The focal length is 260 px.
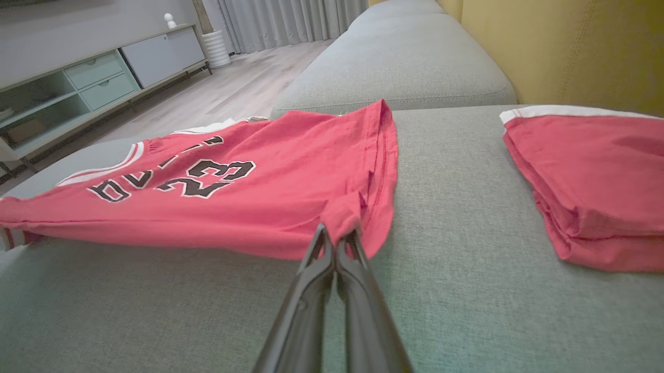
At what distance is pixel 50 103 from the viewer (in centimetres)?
151.1

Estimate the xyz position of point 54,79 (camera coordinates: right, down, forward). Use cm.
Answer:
(-176.7, -81.6, 151.3)

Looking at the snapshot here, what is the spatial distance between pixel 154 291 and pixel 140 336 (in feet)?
0.112

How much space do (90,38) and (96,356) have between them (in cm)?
287.4

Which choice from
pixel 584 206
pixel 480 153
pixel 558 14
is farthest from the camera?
pixel 558 14

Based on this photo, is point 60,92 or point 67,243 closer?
point 67,243

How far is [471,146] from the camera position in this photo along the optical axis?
26.9 centimetres

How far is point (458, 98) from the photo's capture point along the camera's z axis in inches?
19.46

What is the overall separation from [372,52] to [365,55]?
0.104 feet

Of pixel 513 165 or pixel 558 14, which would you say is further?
pixel 558 14

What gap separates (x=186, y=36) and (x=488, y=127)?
3.112m

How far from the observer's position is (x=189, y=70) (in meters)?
2.507

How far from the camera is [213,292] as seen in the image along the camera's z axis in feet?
0.618

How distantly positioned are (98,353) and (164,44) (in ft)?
9.478

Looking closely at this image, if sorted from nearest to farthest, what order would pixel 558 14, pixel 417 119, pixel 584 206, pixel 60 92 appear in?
pixel 584 206, pixel 417 119, pixel 558 14, pixel 60 92

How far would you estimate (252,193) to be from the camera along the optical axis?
0.762 feet

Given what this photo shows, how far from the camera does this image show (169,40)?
7.391ft

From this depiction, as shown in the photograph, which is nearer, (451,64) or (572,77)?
(572,77)

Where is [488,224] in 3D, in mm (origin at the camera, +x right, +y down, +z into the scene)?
(118, 13, 191)

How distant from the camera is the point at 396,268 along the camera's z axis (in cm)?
17.7

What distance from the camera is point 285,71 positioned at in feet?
7.543

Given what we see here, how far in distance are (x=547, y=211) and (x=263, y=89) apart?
2123 millimetres

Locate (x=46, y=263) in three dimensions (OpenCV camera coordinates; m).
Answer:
(-0.294, 0.058, 0.248)
